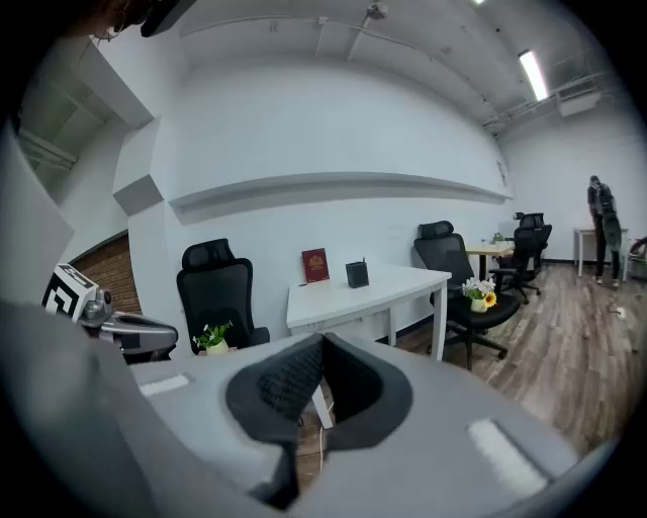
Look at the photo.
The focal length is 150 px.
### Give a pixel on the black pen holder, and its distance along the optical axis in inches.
(357, 273), 29.0 in

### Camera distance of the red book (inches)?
41.0 in

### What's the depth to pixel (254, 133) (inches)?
32.2 in

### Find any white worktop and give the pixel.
(394, 286)

